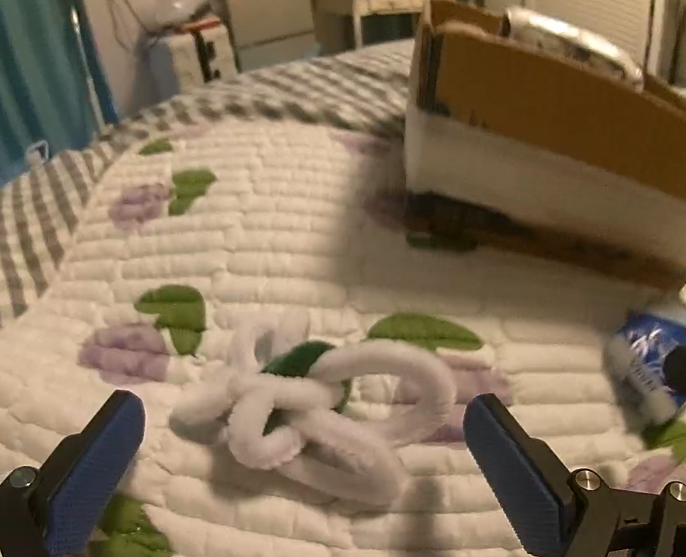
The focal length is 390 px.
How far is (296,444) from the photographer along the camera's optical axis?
0.11 m

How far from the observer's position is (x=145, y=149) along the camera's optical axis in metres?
0.25

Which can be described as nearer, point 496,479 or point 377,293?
point 496,479

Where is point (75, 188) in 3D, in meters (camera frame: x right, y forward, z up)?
(-0.196, 0.233, 0.069)

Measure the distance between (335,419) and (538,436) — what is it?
86 millimetres

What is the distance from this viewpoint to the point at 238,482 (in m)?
0.12

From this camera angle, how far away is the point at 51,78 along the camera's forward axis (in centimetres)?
122.8

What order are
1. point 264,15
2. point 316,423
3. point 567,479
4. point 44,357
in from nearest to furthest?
point 567,479 → point 316,423 → point 44,357 → point 264,15

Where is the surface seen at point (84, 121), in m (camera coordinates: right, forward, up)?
(-1.218, 1.448, 0.772)

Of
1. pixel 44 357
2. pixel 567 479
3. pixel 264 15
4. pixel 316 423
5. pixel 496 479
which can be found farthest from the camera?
pixel 264 15

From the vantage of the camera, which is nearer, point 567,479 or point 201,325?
point 567,479

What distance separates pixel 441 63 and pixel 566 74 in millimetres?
55

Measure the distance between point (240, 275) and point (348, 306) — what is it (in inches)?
2.09

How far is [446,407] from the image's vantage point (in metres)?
0.10

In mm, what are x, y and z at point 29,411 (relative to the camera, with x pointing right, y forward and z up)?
(-124, 110, -54)

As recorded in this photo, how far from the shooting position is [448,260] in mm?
195

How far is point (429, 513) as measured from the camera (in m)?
0.11

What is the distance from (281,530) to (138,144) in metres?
0.28

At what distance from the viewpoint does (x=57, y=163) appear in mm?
272

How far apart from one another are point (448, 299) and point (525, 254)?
0.214 feet

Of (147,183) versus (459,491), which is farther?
(147,183)

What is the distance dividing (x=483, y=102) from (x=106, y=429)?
17.9cm

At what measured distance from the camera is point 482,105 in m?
0.15
